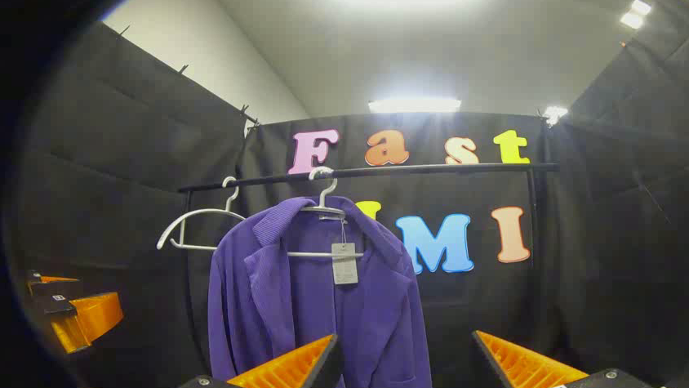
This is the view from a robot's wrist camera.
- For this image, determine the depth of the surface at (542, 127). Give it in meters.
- about 1.097 m
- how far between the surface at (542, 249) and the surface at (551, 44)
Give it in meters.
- about 2.207 m
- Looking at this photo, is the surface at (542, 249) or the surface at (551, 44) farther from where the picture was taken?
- the surface at (551, 44)
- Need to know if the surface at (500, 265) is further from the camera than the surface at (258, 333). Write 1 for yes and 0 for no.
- 1
